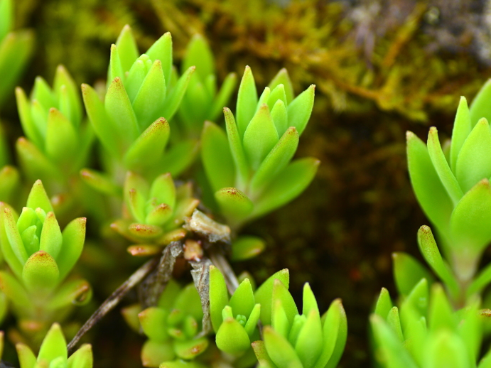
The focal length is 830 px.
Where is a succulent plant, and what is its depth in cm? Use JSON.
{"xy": [258, 149], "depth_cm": 10.8}
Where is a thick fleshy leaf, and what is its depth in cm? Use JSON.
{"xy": [427, 182], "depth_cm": 11.1}
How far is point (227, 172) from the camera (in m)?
0.117
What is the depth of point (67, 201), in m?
0.122
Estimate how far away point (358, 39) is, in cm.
13.7
